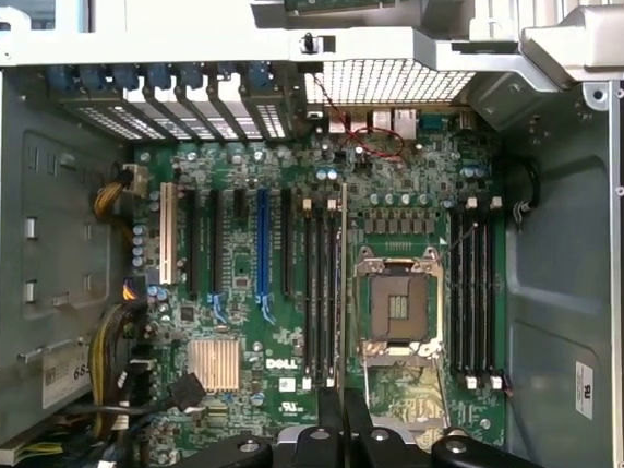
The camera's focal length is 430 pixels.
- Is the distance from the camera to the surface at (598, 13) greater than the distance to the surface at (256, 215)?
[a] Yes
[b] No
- b
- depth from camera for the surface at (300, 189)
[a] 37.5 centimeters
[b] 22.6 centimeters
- a
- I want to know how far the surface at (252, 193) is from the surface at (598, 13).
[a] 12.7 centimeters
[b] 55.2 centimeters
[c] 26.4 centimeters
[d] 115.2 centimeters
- c
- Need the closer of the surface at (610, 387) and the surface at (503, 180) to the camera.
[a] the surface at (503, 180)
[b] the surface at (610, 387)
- b
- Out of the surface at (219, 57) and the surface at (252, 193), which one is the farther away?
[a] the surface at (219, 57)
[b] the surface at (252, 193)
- b
